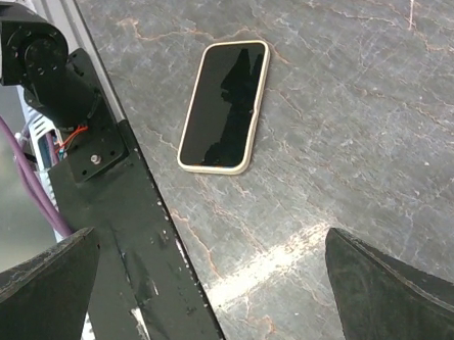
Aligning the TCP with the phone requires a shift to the right.
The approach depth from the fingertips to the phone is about 25.4 centimetres.
